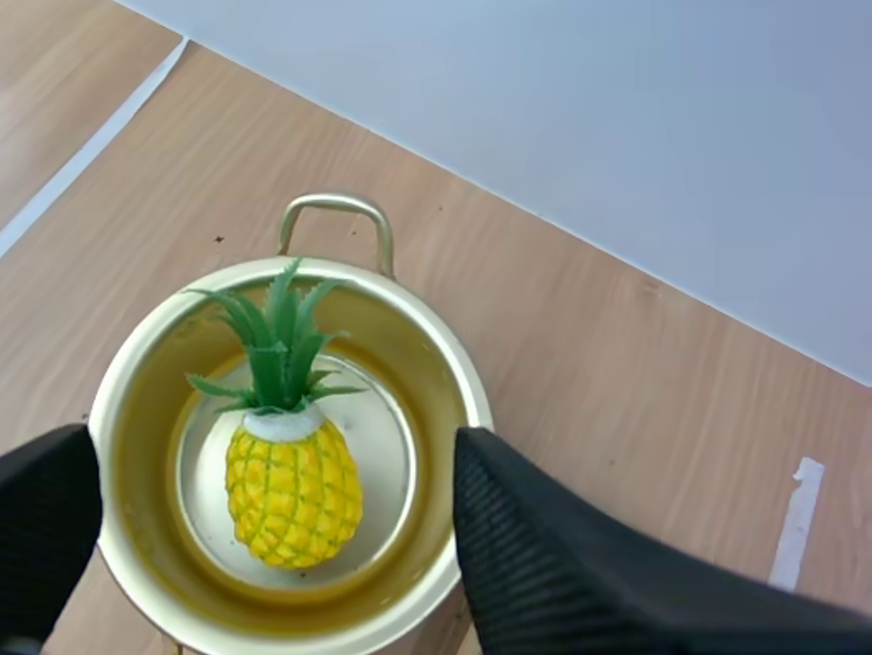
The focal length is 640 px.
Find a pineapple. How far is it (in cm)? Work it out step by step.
Location: (295, 494)
Opposite edges: (261, 312), (304, 566)
Apparent span = sqrt((304 - 261)^2 + (566 - 312)^2) = 258 px
True span: about 10.8 cm
Depth = focal length * true span / apparent span = 640 * 10.8 / 258 = 26.8 cm
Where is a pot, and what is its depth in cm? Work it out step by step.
Location: (239, 612)
Opposite edges: (124, 591), (454, 336)
Apparent span = sqrt((454 - 124)^2 + (591 - 336)^2) = 417 px
True span: about 16.3 cm
Depth = focal length * true span / apparent span = 640 * 16.3 / 417 = 25.0 cm
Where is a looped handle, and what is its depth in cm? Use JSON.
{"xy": [342, 202], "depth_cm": 28.6}
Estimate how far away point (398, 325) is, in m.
0.293
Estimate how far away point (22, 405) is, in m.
0.329
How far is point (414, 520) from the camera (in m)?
0.300
